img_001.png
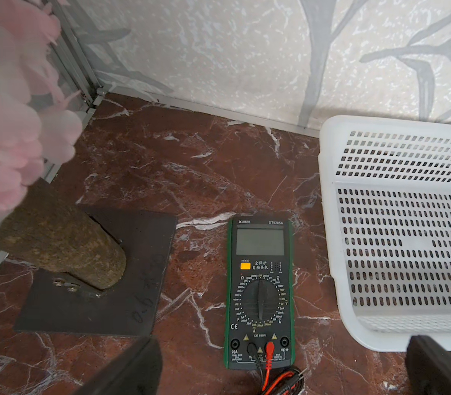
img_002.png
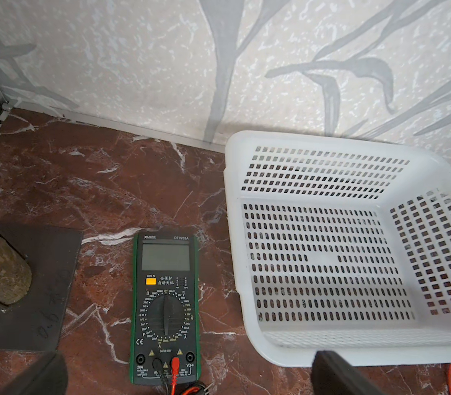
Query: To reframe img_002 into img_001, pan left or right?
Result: left
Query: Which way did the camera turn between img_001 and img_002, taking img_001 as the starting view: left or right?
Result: right
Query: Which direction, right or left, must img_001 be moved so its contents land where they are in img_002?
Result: left
